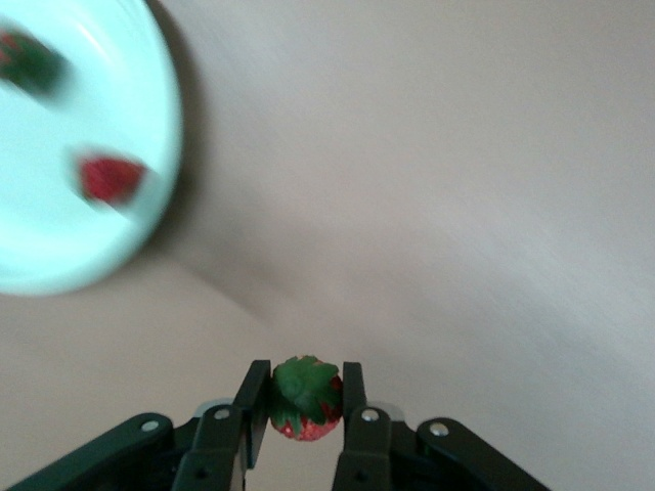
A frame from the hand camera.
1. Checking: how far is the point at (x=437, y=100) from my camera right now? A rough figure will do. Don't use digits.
Twenty-one centimetres.
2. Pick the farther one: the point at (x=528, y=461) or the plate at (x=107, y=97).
The point at (x=528, y=461).
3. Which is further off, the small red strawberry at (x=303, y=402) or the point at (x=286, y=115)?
The point at (x=286, y=115).
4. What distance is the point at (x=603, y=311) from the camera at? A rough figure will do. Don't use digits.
Twenty-three centimetres.
